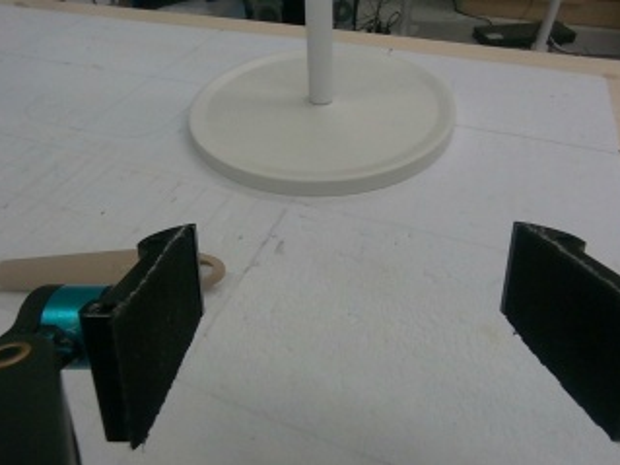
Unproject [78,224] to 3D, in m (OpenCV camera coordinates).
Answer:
(-0.141, -0.005, 0.256)

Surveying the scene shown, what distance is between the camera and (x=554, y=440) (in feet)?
0.524

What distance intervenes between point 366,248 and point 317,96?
146mm

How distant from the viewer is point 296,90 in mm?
346

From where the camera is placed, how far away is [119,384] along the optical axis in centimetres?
6.6

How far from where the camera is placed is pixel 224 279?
0.726 feet

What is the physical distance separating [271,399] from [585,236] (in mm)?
192

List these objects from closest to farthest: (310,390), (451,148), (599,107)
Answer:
1. (310,390)
2. (451,148)
3. (599,107)

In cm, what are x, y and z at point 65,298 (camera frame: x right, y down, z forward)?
(-4.5, 1.2, 7.7)

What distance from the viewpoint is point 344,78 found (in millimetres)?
358

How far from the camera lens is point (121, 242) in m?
0.244

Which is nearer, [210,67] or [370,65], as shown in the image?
[370,65]

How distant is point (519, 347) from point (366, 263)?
82 millimetres

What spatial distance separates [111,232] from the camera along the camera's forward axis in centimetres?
25.0

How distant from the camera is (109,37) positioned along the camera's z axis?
0.484 meters

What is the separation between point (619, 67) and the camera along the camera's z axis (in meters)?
0.418

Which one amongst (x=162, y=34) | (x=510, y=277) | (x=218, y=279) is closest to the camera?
(x=510, y=277)

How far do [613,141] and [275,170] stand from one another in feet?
0.792

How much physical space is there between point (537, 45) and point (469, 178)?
1.792m

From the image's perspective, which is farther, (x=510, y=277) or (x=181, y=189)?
(x=181, y=189)

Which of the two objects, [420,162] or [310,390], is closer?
[310,390]

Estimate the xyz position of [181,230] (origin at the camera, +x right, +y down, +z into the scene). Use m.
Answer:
(-0.029, 0.000, 0.094)

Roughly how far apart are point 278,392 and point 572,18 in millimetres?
2620
